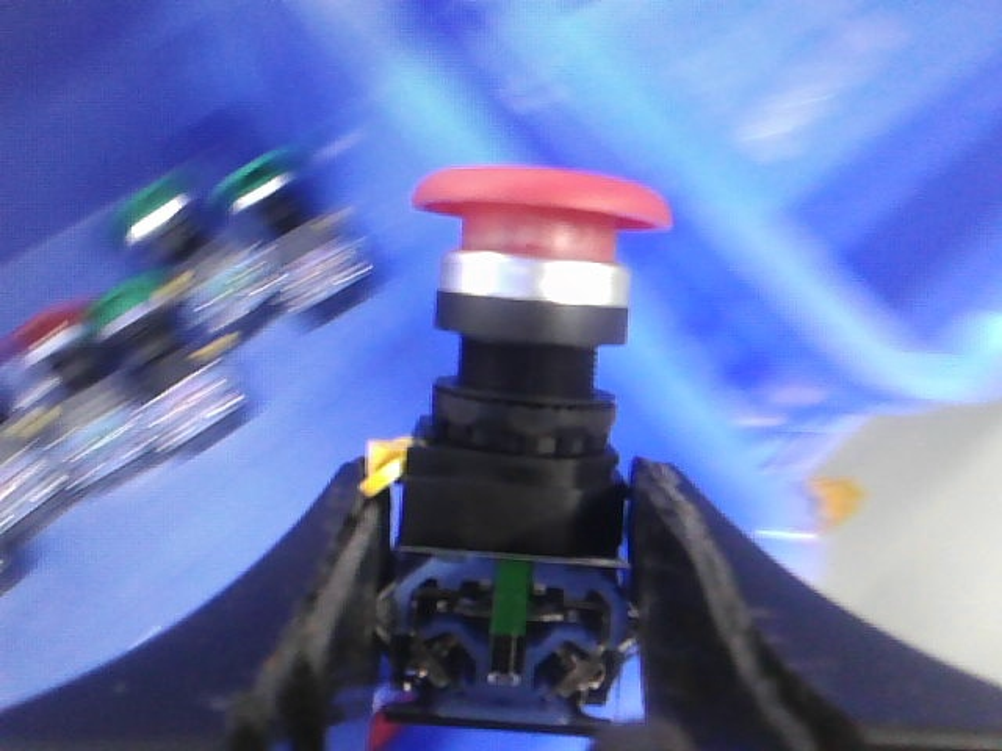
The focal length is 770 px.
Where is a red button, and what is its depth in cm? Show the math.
Position in the image: (540, 212)
Edges: (413, 204), (671, 221)
Apparent size = sqrt((671 - 413)^2 + (221 - 204)^2) = 259 px
Actual size ≈ 3.7 cm
Depth = focal length * actual size / apparent size = 770 * 3.7 / 259 = 11.0 cm
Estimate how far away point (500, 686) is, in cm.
10.7
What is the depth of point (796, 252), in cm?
23.5
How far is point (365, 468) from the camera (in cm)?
11.2
